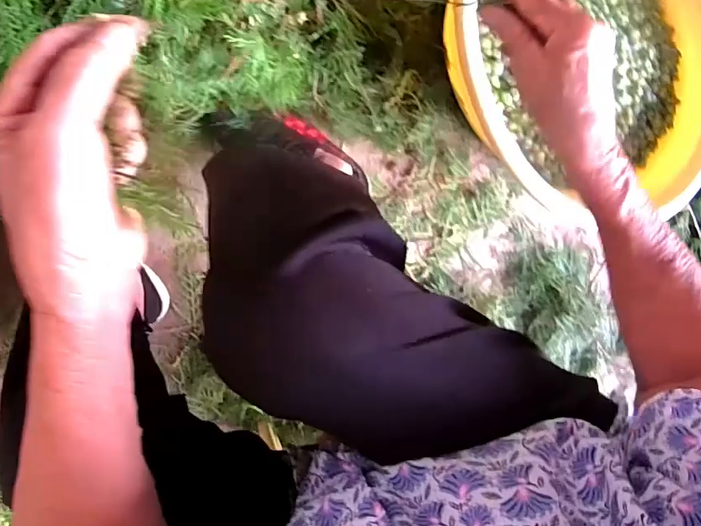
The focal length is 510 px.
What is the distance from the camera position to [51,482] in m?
0.189

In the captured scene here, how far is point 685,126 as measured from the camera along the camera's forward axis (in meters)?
0.631

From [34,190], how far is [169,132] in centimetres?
43.4

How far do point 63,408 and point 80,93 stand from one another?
0.422 feet

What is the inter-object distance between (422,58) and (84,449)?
59.9 cm

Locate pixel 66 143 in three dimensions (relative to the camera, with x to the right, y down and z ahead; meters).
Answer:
(-0.100, -0.043, 0.159)

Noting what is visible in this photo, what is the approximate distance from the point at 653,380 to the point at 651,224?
0.110 m

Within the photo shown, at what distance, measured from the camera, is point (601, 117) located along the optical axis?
10.54 inches

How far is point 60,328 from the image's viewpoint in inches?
6.88

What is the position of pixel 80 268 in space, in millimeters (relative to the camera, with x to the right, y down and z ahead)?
(-101, 2, 174)

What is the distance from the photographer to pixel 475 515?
0.226 metres

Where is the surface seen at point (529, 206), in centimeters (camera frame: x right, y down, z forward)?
(27.3, -8.3, 74.2)

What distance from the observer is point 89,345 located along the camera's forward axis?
7.25 inches

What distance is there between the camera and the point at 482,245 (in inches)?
29.24

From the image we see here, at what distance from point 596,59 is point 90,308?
0.288 metres

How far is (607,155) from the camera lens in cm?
27.6

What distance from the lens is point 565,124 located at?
27.0 cm
